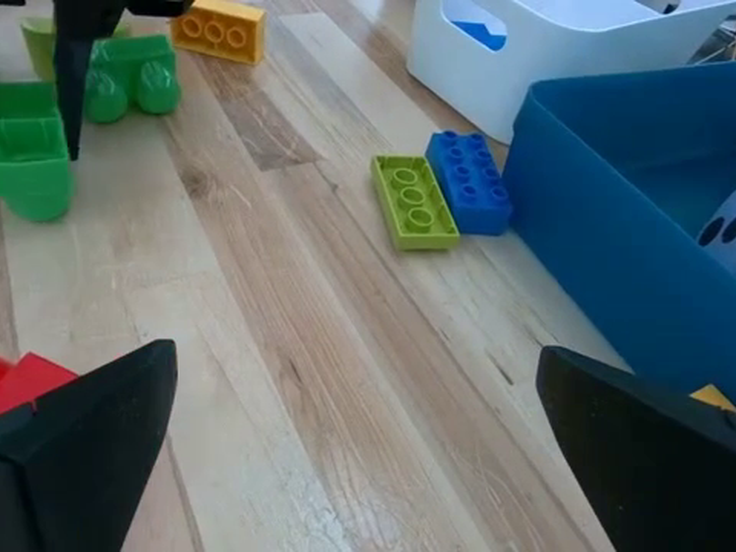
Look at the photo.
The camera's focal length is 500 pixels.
1. I want to know the distance between the gripper fingertips and the small green brick near column 410, row 197. (Unit: inches) Round it. Say it as you would aloud.
Seven inches
2. Left/right offset of the yellow brick near column 218, row 29 with respect to the end effector? (Unit: inches) Round it. Say it as you would aloud.
Left by three inches
3. Work out whether, in its camera frame, the gripper shifts up or down to point straight at the yellow brick near column 218, row 29.
Up
4. What's the approach distance from the fingertips to the yellow brick near column 218, row 29? (Unit: inches) Round it. Say it as you would aloud.
Eleven inches
